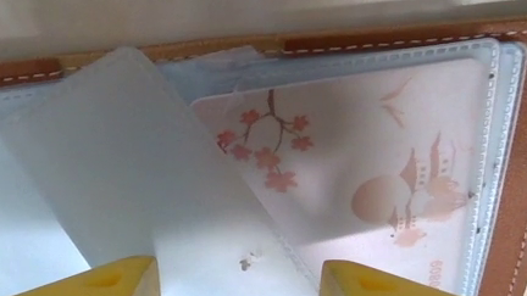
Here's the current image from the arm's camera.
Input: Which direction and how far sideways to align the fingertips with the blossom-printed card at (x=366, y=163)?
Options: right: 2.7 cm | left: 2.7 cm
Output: right: 2.7 cm
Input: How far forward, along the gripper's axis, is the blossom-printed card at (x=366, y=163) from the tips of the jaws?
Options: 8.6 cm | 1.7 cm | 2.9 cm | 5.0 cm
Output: 1.7 cm
